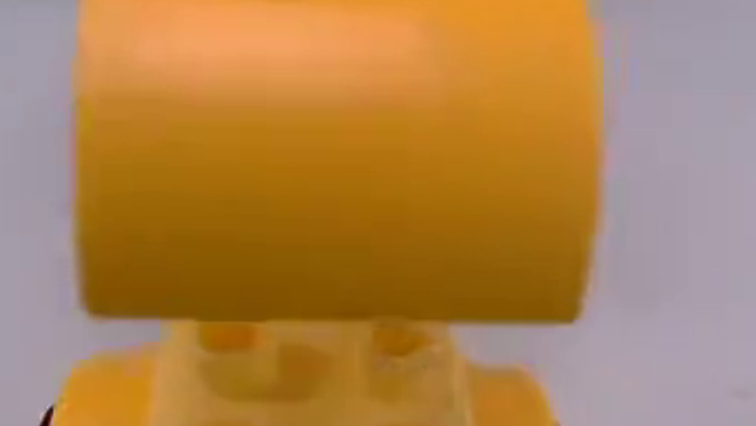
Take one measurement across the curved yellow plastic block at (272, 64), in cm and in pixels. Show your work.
Actual size ~ 3.3 cm
Opposite edges: (76, 63), (595, 66)
Size in pixels = sqrt((595 - 76)**2 + (66 - 63)**2) = 519 px
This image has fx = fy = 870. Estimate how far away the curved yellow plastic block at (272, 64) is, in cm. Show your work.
Depth = focal length * actual size / size in pixels = 870 * 3.3 / 519 = 5.5 cm
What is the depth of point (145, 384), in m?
0.096
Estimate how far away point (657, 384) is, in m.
0.147
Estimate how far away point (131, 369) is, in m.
0.098
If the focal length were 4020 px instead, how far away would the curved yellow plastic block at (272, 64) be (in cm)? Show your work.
Depth = focal length * actual size / size in pixels = 4020 * 3.3 / 519 = 25.6 cm
